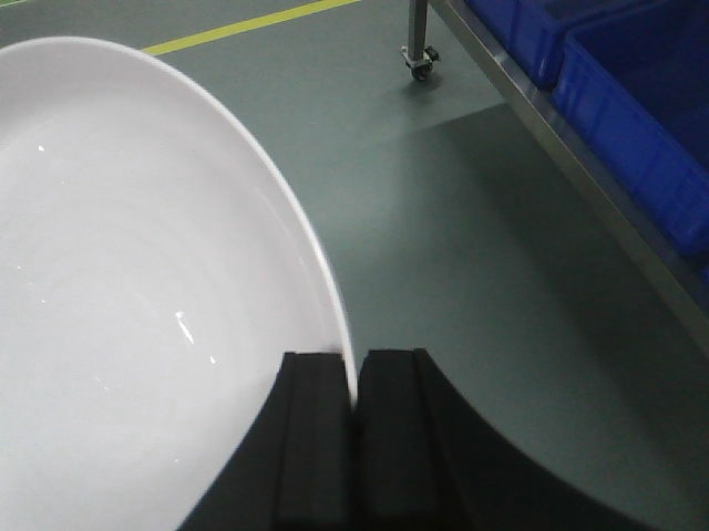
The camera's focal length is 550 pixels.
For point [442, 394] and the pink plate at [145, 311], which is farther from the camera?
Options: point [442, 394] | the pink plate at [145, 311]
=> the pink plate at [145, 311]
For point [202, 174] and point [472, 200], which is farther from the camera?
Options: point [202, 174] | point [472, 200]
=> point [472, 200]
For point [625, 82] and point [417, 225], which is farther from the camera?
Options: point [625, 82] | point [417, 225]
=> point [417, 225]
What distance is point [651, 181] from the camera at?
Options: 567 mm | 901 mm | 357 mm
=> 901 mm
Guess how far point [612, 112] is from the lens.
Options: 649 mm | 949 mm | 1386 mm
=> 949 mm
